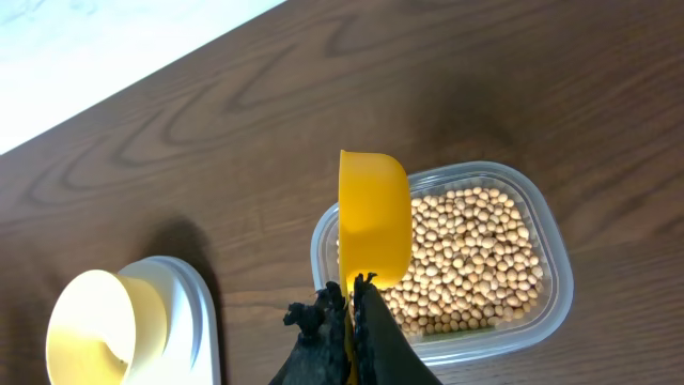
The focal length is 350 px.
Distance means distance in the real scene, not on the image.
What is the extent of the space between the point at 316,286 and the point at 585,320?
0.636 ft

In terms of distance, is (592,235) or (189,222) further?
(189,222)

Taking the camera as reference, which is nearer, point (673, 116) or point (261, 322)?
point (673, 116)

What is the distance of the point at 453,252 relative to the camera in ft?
0.775

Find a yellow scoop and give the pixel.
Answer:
(373, 218)

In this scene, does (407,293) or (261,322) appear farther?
(261,322)

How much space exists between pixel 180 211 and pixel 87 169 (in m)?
0.198

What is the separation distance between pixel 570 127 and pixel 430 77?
12.6 cm

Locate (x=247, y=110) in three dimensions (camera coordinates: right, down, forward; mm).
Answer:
(-106, -93, 402)

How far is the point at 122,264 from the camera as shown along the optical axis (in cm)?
42.8

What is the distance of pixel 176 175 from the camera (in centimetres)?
42.3

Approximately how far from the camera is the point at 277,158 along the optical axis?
373mm

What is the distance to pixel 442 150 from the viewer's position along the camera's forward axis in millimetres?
309

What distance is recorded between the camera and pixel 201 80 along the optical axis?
1.445 ft

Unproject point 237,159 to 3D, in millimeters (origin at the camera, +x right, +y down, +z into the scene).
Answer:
(-114, -35, 393)

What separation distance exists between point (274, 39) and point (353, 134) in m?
0.166

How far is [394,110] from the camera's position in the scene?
33.4cm

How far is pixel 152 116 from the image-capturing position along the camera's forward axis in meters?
0.462
